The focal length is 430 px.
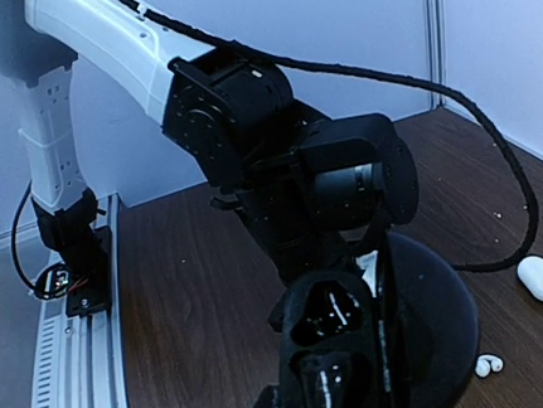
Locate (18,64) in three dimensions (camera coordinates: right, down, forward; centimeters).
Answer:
(-24.3, -12.5, 34.3)

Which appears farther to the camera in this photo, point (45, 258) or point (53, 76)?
point (45, 258)

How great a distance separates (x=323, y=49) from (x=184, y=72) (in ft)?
1.957

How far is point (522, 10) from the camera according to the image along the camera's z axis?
58.0cm

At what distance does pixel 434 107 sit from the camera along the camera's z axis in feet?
3.023

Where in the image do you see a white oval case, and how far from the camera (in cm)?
(541, 278), 40.4 cm

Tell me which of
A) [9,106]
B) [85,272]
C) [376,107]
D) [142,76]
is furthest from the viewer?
[376,107]

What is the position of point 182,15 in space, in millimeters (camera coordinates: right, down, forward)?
(-161, -320, 679)

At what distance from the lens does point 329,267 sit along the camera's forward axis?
315 mm

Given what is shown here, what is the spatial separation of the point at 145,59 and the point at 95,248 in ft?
1.324

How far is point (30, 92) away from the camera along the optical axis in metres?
0.383

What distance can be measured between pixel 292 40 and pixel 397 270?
2.455 ft

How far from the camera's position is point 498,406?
0.326 meters

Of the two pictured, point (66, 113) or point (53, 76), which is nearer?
point (53, 76)

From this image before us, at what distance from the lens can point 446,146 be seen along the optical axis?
722 millimetres

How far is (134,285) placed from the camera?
1.894 ft

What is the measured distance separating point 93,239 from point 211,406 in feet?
1.036

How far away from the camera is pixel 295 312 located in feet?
0.303

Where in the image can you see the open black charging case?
(335, 377)
